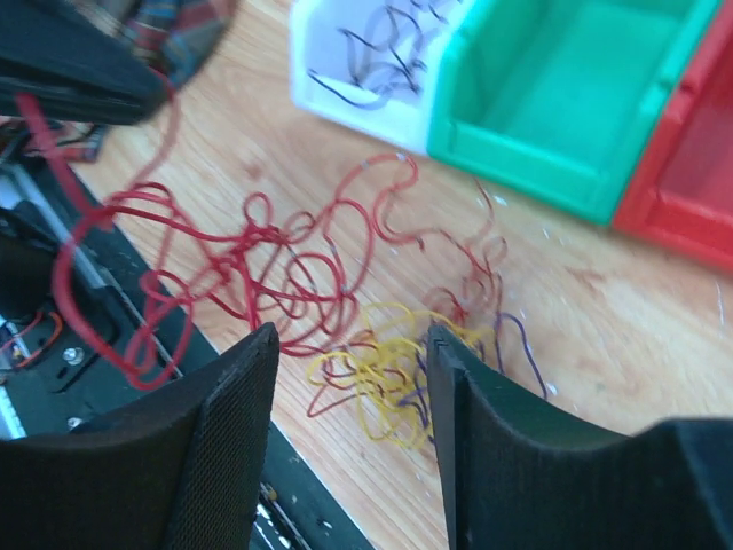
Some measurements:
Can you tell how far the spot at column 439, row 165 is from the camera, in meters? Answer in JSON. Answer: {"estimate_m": 0.351}
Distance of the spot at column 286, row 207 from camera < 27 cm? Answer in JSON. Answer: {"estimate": false}
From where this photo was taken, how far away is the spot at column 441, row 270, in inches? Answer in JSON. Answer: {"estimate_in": 12.8}
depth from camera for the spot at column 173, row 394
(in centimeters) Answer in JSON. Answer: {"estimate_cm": 9.1}
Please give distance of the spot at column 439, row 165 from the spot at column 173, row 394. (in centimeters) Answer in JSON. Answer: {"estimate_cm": 29.2}
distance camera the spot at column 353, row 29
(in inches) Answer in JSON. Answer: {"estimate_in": 14.4}
